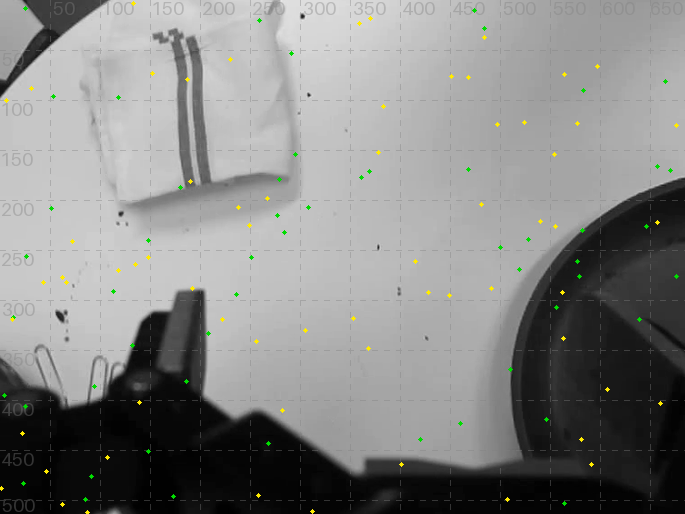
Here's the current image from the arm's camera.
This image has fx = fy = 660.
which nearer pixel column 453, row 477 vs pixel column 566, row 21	pixel column 453, row 477
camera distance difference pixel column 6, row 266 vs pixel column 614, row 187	8.4 cm
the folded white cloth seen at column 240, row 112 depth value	58.3 cm
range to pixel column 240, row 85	58.3 cm
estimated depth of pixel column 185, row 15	60.1 cm
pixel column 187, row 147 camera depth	58.4 cm
